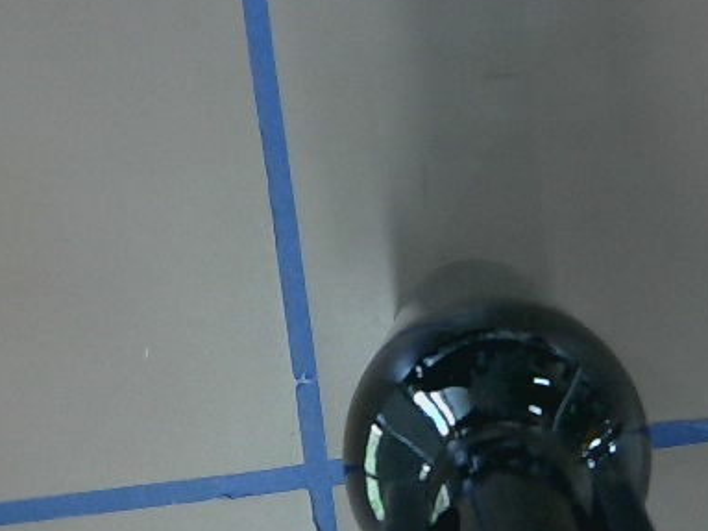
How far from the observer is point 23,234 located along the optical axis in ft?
1.194

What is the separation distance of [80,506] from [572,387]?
0.251m

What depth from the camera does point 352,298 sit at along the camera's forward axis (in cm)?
35.5

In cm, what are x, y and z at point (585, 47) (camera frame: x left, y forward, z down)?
(-9.3, 33.7, -8.8)

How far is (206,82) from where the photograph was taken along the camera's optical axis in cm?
35.2

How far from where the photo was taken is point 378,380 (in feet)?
0.687

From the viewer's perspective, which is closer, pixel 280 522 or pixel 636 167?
pixel 636 167

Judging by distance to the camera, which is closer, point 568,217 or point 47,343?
point 568,217

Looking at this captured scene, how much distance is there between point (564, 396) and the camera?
0.192 metres

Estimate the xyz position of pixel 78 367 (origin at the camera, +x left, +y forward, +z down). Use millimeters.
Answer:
(112, 367, 41)

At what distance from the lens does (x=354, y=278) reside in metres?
0.354

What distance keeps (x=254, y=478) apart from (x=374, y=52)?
182 millimetres

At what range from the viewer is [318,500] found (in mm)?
364

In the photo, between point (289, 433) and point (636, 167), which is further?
point (289, 433)

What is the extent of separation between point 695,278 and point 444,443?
199 millimetres

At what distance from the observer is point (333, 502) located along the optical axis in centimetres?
36.3

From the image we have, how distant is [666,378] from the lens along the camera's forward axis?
346 mm

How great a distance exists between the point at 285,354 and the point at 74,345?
0.086 metres

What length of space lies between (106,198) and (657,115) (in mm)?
227

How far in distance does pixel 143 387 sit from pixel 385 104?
0.153 meters

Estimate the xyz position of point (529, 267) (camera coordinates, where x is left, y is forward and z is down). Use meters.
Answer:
(-0.072, 0.347, 0.001)
